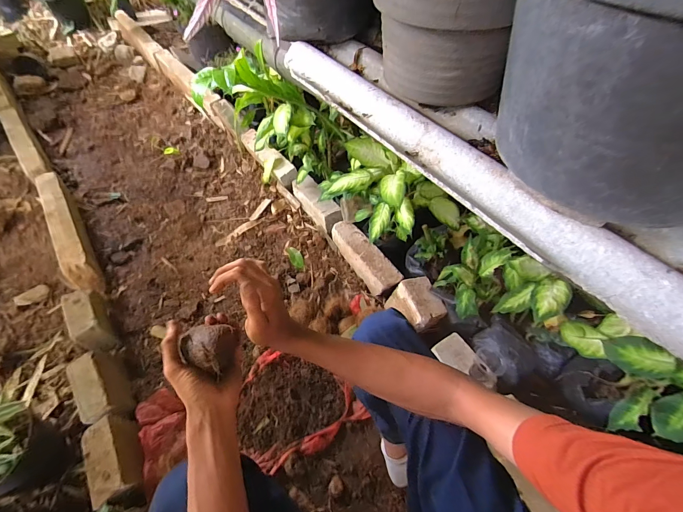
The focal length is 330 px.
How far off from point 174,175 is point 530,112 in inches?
60.95

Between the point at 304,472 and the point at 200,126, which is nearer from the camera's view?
the point at 304,472

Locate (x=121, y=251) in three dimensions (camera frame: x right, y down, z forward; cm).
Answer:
(-83.1, -1.7, 125.0)

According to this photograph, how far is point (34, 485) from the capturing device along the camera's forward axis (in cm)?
81.3

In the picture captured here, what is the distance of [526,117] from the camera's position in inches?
10.77

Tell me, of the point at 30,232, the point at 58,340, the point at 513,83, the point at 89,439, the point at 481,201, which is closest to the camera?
the point at 513,83

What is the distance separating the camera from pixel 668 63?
0.18 meters

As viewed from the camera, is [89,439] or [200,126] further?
[200,126]

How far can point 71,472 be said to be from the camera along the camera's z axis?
2.738ft

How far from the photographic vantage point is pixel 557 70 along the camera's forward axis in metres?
0.23

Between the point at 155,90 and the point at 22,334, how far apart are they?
139.9cm

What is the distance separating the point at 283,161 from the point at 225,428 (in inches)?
41.60

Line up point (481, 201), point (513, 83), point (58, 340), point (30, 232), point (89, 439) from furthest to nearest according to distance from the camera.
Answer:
point (30, 232) → point (58, 340) → point (89, 439) → point (481, 201) → point (513, 83)

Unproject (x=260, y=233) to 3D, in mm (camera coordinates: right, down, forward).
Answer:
(-314, -89, 1285)

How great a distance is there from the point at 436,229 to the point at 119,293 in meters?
1.08

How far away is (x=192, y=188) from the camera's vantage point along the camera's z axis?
1.47 metres

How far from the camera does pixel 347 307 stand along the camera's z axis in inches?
40.74

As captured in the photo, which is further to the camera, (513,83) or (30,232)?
(30,232)

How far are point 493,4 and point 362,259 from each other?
2.554 feet

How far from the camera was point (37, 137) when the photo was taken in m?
1.61

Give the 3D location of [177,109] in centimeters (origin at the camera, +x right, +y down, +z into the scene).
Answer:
(-86.3, -77.2, 174.4)

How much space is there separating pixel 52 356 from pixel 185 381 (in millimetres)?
942

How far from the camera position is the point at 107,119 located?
5.609 feet
